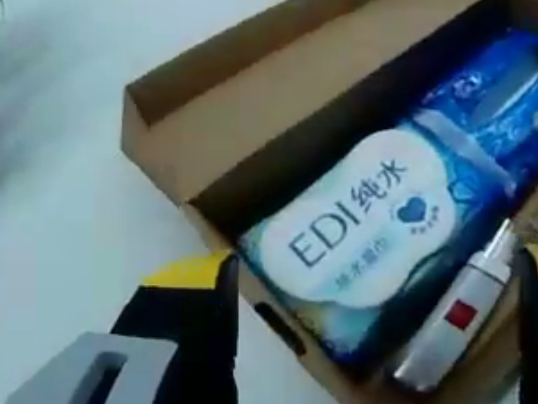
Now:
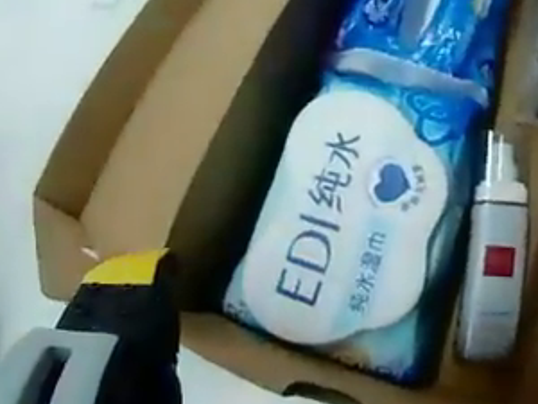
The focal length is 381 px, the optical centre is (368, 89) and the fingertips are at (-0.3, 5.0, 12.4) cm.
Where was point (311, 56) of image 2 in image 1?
[399, 100]
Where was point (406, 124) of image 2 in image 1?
[444, 177]
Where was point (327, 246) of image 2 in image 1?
[343, 231]
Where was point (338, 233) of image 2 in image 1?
[356, 226]
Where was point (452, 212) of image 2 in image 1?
[445, 257]
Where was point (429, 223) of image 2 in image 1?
[424, 251]
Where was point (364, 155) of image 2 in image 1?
[404, 183]
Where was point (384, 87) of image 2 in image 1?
[442, 147]
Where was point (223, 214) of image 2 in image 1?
[275, 177]
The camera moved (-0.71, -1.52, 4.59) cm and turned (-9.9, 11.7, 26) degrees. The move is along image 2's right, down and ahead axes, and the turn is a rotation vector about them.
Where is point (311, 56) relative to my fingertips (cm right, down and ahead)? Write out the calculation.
Match in image 1: (399, 100)
Lens distortion: small
Corrected for the turn = (399, 100) rotated by (9.9, -11.7, -26) degrees = (310, 38)
Parallax in y = 38 - 56 = -18 px
Pixels from centre = 38 - 89 = -51 px
Depth = (focal length * move down - pixels from centre * move ahead) / parallax = (381 * (-1.52) - (-51) * 4.59) / (-18) = (-579.12 - (-234.09)) / (-18) = -345.03 / (-18) = 19.2 cm
Right of the camera = (x - centre x) * depth / focal length = (311 - 368) * 19.2 / 381 = -2.9 cm
Down from the camera = (y - centre y) * depth / focal length = (56 - 89) * 19.2 / 381 = -1.7 cm
Offset = (right, down, depth) - fingertips = (-2.9, -1.7, 19.2) - (-0.3, 5.0, 12.4) = (-2.6, -6.7, 6.8) cm
Between the fingers? no
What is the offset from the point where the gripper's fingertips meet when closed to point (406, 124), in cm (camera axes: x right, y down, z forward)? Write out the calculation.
Match in image 1: (444, 177)
Lens distortion: small
Corrected for the turn = (444, 177) rotated by (9.9, -11.7, -26) degrees = (382, 87)
Parallax in y = 87 - 124 = -37 px
Pixels from centre = 87 - 89 = -2 px
Depth = (focal length * move down - pixels from centre * move ahead) / parallax = (381 * (-1.52) - (-2) * 4.59) / (-37) = (-579.12 - (-9.18)) / (-37) = -569.94 / (-37) = 15.4 cm
Right of the camera = (x - centre x) * depth / focal length = (406 - 368) * 15.4 / 381 = 1.5 cm
Down from the camera = (y - centre y) * depth / focal length = (124 - 89) * 15.4 / 381 = 1.4 cm
Offset = (right, down, depth) - fingertips = (1.5, 1.4, 15.4) - (-0.3, 5.0, 12.4) = (1.8, -3.6, 3.0) cm
Between the fingers? no
